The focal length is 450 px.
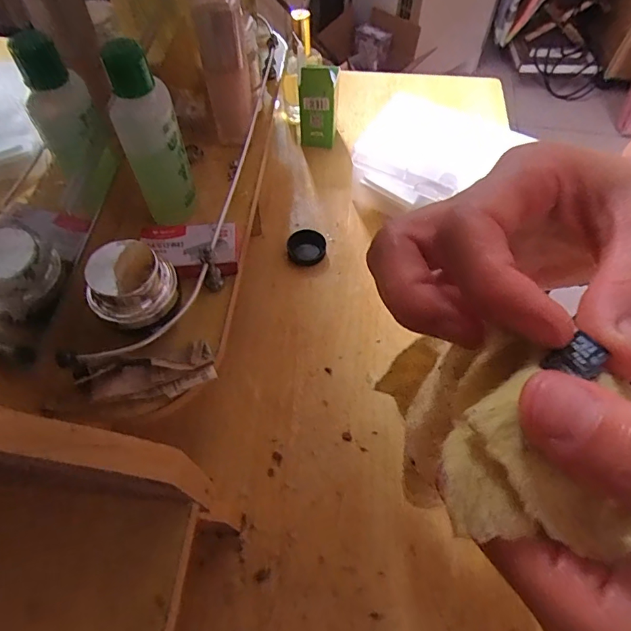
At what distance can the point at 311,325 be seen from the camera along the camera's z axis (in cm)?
42.2

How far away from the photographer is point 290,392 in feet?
1.262

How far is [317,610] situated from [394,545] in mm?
69

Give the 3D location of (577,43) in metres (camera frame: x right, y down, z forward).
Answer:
(0.932, -0.968, 1.598)

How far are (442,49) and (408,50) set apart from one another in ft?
0.575

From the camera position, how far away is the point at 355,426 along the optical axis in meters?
0.372

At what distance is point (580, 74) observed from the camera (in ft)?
5.338

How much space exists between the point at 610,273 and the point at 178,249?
26.8cm

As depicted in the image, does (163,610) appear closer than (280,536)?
Yes

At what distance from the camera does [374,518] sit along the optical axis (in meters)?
0.336

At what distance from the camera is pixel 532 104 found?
1698mm

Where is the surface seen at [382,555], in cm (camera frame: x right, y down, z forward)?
(4.9, 17.3, 32.3)

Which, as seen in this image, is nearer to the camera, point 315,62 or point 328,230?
point 328,230

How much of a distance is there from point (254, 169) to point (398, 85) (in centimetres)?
35.1

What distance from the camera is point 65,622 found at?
0.168m

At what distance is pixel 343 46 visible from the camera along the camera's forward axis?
1.412 meters

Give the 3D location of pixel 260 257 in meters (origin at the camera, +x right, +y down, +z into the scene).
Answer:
(-0.057, -0.059, 0.463)

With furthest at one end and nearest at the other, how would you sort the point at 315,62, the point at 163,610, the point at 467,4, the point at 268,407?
the point at 467,4, the point at 315,62, the point at 268,407, the point at 163,610

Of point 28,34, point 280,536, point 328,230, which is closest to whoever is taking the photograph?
point 28,34

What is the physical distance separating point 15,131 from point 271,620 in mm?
519

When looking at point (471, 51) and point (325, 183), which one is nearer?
point (325, 183)

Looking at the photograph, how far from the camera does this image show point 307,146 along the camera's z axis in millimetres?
550

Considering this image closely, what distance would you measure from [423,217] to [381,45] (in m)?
1.473
